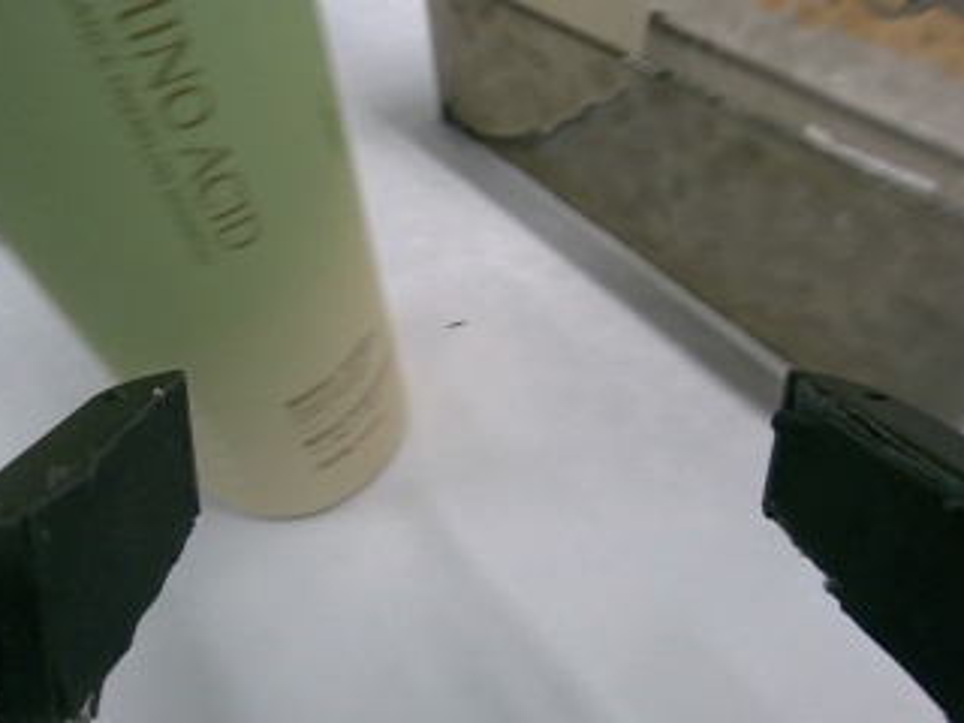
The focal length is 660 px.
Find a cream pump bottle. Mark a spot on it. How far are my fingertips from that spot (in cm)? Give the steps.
Where the fingertips would meet: at (475, 399), depth ≈ 11.2 cm
Cream pump bottle: at (125, 122), depth ≈ 9.9 cm
Forward = object depth - fingertip depth = 9.9 - 11.2 = -1.3 cm
Right of the fingertips ≈ -5.4 cm
Down from the fingertips ≈ -4.3 cm
Distance = √(forward² + right² + down²) = √((-1.3)² + (-5.4)² + (-4.3)²) = 7.0 cm
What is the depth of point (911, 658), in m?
0.07
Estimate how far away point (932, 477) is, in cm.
6.7
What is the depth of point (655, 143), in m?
0.21
